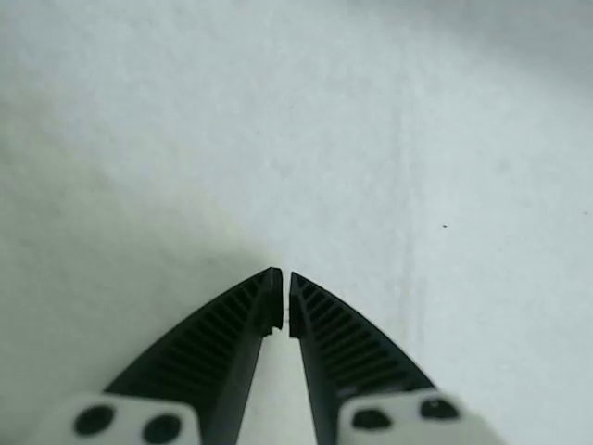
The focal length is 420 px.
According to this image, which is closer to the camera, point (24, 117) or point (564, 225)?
point (24, 117)

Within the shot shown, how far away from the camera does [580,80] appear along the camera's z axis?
0.509 ft

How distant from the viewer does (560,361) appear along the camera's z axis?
0.148 metres

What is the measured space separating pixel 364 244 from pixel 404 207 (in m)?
0.019

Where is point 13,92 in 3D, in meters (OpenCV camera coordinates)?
(-0.087, -0.039, 0.124)

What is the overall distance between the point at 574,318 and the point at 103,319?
0.159 meters

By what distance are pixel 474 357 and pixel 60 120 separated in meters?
0.153

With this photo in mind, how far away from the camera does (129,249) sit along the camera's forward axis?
0.417ft

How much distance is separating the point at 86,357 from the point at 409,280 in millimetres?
103

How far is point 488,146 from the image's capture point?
0.148 meters

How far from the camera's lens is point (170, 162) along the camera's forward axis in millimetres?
130

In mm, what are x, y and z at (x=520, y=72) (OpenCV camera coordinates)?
(77, -54, 151)

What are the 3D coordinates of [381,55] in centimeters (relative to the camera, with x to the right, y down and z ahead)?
(2.6, -5.7, 14.3)

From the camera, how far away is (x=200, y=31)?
13.4 centimetres

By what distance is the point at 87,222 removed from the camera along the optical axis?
125mm

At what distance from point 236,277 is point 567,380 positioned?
0.122 meters

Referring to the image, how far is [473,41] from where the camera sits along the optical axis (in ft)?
0.489

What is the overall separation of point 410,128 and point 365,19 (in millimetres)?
40

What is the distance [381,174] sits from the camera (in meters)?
0.141

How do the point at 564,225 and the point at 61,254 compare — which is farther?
the point at 564,225
